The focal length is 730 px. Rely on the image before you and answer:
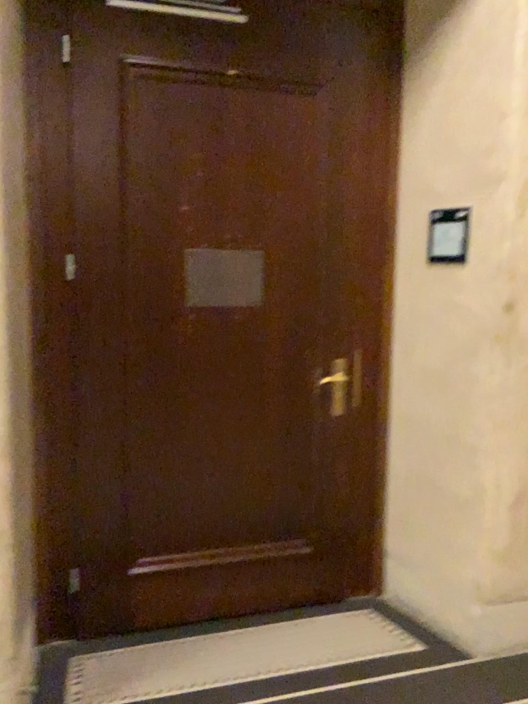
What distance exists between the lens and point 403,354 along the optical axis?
3086 mm

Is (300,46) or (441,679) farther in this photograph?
(300,46)

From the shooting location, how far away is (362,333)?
313 cm

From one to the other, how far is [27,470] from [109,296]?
71cm

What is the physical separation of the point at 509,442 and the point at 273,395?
0.94 meters

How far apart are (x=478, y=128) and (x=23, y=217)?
166cm

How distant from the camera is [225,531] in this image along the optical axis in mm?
3009

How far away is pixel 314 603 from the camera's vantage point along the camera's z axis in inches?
125

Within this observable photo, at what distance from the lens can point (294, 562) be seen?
3.14m

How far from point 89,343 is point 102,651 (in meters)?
1.18

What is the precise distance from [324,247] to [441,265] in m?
0.47

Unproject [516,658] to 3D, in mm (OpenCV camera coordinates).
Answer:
(967, 1174, 2762)

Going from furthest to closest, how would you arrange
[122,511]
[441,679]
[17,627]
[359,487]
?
[359,487] > [122,511] > [441,679] > [17,627]

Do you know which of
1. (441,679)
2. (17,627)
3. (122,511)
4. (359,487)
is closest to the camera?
(17,627)

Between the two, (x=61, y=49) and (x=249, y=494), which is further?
(x=249, y=494)

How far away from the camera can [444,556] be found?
289 centimetres

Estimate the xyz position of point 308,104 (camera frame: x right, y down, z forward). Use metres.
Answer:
(0.17, -0.97, 2.91)

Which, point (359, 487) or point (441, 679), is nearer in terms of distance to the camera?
point (441, 679)

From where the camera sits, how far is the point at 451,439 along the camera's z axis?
2849mm

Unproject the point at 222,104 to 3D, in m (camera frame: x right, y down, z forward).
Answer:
(-0.16, -0.93, 2.79)

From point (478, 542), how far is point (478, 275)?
1.01 metres

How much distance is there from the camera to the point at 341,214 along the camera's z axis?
3013mm

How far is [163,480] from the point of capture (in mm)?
2899
